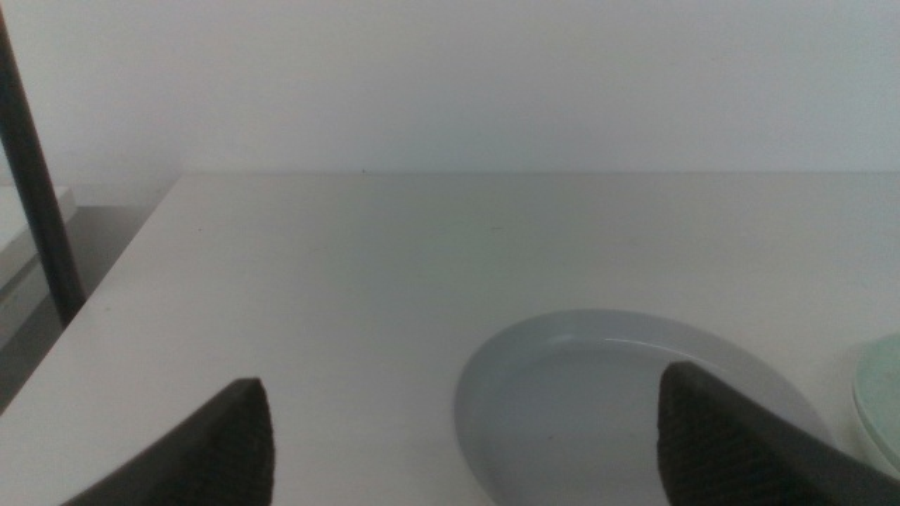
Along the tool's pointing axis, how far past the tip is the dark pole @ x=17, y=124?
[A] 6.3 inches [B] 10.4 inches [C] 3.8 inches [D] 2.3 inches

B

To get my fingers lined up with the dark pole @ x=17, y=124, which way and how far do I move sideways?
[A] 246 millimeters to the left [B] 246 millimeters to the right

A

